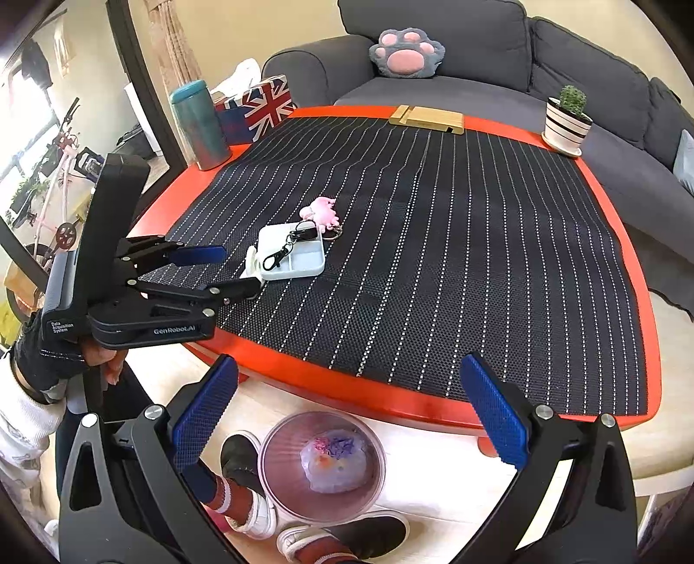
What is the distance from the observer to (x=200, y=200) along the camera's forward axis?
0.331m

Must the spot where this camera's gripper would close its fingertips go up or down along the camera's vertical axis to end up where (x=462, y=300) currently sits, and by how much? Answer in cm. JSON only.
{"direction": "up", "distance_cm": 2.1}

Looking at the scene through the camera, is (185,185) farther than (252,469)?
No

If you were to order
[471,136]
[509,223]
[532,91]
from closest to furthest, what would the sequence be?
1. [509,223]
2. [471,136]
3. [532,91]

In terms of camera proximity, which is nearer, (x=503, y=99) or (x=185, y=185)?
(x=185, y=185)

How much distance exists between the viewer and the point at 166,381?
26.49 inches

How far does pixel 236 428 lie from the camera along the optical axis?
0.578 m

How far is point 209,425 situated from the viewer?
0.078 m

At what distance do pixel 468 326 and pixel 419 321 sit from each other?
0.124ft

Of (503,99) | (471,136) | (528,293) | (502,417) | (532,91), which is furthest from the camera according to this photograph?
(532,91)

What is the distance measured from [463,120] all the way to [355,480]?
0.738 meters

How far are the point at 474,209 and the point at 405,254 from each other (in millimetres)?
101

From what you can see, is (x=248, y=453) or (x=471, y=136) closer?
(x=471, y=136)

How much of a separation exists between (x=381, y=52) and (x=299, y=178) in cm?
85.0

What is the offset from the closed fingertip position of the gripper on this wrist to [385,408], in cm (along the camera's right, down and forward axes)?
(2.4, 4.5, 2.8)

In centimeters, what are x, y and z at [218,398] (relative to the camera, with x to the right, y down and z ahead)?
(-5.0, 4.6, 8.9)

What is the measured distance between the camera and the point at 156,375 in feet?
2.257

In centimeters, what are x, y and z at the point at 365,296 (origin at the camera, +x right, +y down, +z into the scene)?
(1.5, 1.2, 20.8)

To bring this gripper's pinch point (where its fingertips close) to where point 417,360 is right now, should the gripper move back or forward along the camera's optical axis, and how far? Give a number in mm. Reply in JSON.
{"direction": "forward", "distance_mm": 44}

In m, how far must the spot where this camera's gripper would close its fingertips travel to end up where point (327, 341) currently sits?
0.062

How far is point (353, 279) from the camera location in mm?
219

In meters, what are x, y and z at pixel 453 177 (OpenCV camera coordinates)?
(0.129, -0.126, 0.289)

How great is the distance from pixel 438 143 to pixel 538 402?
358 millimetres

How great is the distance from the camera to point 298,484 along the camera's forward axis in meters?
0.423

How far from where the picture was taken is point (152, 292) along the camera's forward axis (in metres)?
0.144

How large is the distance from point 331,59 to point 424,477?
1113mm

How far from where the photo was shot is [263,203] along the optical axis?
29.8 cm
